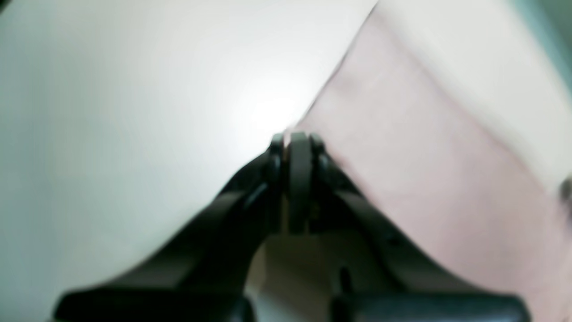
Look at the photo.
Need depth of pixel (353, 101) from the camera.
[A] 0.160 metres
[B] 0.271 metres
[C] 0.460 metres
[B]
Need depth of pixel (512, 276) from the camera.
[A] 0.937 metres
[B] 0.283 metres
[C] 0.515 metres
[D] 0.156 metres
[B]
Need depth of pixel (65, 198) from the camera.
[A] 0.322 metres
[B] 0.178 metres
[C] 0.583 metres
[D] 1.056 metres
[B]
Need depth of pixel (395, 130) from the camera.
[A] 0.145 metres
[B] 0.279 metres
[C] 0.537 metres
[B]
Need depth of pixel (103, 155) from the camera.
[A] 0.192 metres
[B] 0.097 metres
[A]
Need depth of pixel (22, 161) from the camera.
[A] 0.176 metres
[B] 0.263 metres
[A]
